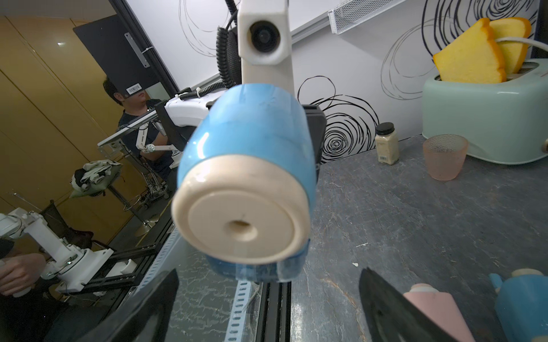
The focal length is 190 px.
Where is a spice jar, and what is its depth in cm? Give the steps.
Location: (386, 144)
Edge pixels: (383, 122), (390, 165)
Span in pixels = √((390 - 383)² + (165 - 122)²) = 44 px
Physical span ≈ 11.5 cm
Distance = focal length × physical span / span in pixels = 190 × 11.5 / 44 = 49.7 cm
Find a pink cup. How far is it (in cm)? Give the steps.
Location: (444, 156)
Edge pixels: (445, 134), (445, 180)
Span in pixels = 180 - 134 = 46 px
Physical span ≈ 9.8 cm
Distance = focal length × physical span / span in pixels = 190 × 9.8 / 46 = 40.5 cm
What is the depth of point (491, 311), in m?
0.26
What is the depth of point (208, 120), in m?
0.08
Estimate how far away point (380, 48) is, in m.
0.55
